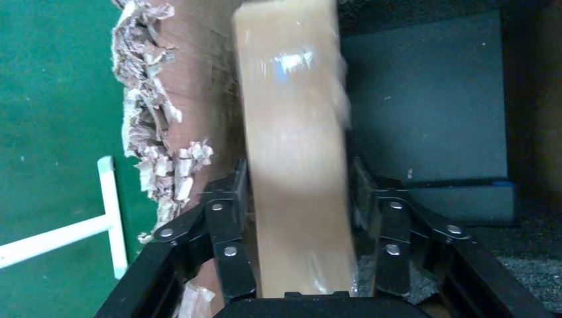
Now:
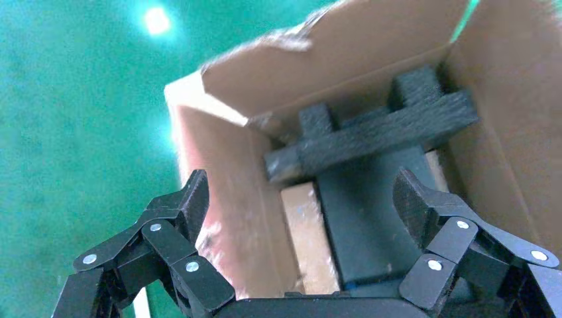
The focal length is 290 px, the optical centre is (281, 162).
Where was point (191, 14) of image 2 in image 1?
out of view
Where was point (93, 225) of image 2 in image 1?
[62, 48]
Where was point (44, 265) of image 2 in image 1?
[6, 94]
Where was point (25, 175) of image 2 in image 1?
out of view
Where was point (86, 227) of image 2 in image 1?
[54, 50]
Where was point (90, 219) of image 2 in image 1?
[58, 39]
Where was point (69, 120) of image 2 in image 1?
out of view
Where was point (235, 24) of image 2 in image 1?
out of view
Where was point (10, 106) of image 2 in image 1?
out of view
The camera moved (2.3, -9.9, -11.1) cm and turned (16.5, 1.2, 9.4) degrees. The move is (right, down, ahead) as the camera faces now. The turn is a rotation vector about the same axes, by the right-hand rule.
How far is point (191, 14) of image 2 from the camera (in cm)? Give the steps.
Match in image 1: out of view, so can't triangulate
Depth: about 46.0 cm
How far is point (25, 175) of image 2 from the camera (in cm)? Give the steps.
Match in image 1: out of view, so can't triangulate
Depth: about 53.0 cm
